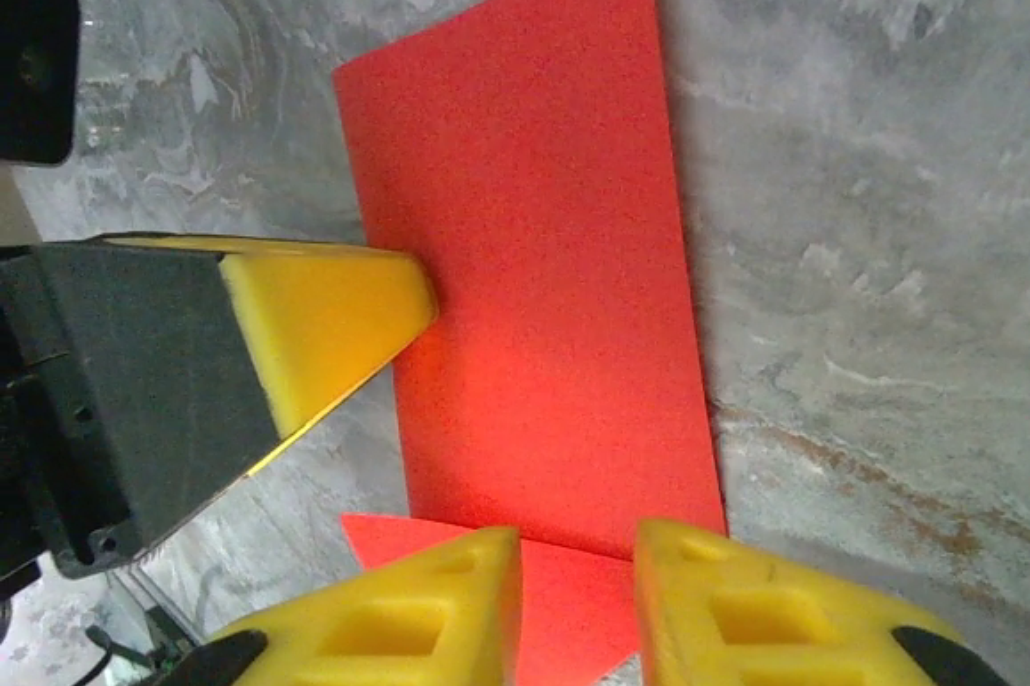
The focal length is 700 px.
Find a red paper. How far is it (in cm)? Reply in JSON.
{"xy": [507, 127], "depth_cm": 12.6}
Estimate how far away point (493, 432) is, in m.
0.15
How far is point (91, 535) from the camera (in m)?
0.13
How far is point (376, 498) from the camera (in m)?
0.21
